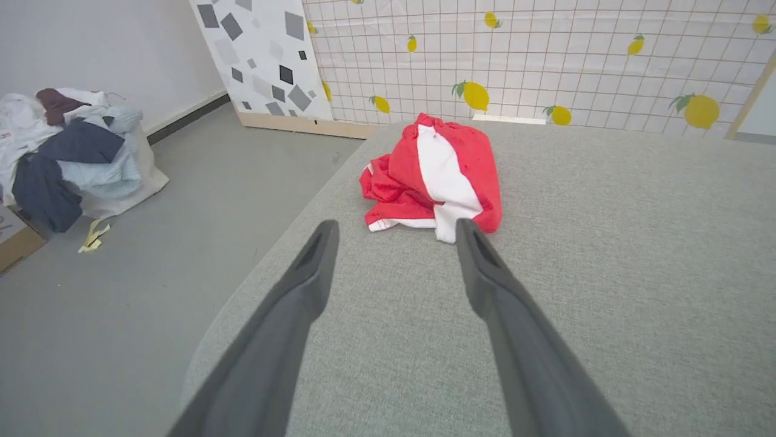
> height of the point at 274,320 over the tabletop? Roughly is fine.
It's 176 millimeters up.
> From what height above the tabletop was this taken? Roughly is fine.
It's 236 millimeters up.
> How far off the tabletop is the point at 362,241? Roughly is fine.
Its height is 0 millimeters.
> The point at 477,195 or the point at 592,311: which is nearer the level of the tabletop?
It's the point at 592,311.
